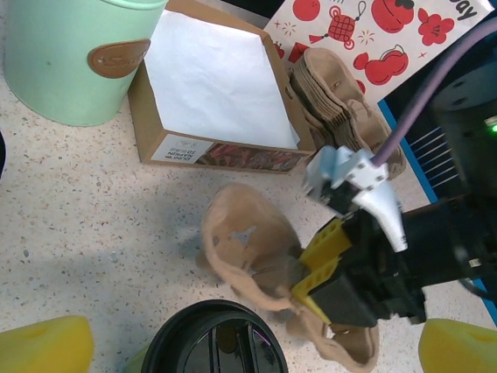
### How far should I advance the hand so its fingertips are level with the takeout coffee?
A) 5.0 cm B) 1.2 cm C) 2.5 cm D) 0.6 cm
A) 5.0 cm

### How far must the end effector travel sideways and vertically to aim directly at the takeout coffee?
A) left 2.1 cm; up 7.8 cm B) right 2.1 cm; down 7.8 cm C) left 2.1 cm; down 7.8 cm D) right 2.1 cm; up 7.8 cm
C) left 2.1 cm; down 7.8 cm

